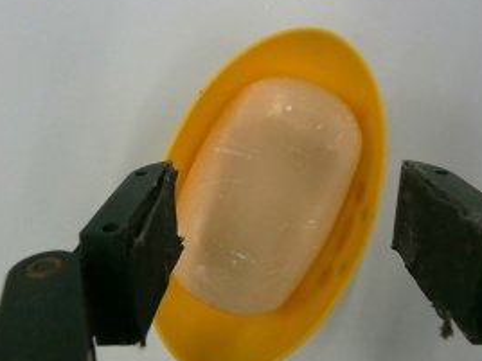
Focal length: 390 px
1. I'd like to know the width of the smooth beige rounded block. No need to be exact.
roughly 6 cm
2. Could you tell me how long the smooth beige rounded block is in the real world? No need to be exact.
Best guess, 9 cm.
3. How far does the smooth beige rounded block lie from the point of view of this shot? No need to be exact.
I'd say 14 cm.
